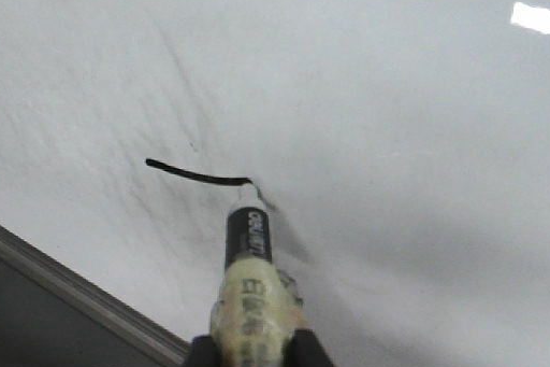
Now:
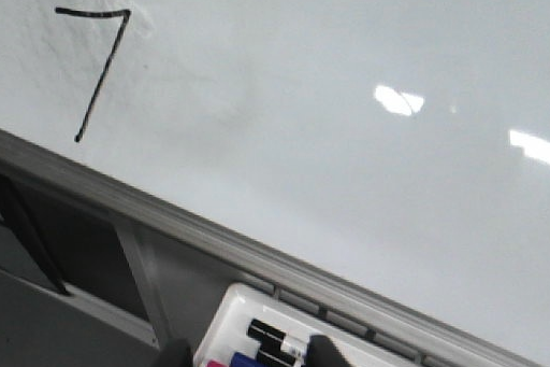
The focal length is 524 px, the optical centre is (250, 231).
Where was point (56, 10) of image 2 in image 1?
[147, 162]
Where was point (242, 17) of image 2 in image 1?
[434, 224]
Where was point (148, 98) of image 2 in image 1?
hidden
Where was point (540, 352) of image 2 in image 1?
out of view
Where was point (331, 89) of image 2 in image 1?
out of view
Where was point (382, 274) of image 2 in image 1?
out of view
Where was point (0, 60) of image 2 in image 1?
[81, 206]
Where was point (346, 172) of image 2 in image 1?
out of view
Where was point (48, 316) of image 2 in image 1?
hidden
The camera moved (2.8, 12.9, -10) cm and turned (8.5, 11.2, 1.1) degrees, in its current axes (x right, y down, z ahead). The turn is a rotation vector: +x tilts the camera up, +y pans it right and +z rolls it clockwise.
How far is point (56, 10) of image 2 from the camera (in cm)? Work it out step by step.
Same point in image 1: (147, 162)
Lens distortion: small
With the camera's turn undone = (147, 162) rotated by (-8.5, -11.2, -1.1) degrees = (35, 242)
Disparity in y = 242 - 10 = 232 px
Pixels from centre = 242 - 231 = 11 px
Depth = (focal length * move down - pixels from centre * move ahead) / disparity = (524 * 12.9 - 11 * (-10)) / 232 = (6759.6 - (-110)) / 232 = 6869.6 / 232 = 29.6 cm
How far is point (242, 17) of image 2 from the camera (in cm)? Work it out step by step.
Same point in image 1: (434, 224)
Lens distortion: small
With the camera's turn undone = (434, 224) rotated by (-8.5, -11.2, -1.1) degrees = (326, 298)
Disparity in y = 298 - 17 = 281 px
Pixels from centre = 298 - 231 = 67 px
Depth = (focal length * move down - pixels from centre * move ahead) / disparity = (524 * 12.9 - 67 * (-10)) / 281 = (6759.6 - (-670)) / 281 = 7429.6 / 281 = 26.4 cm
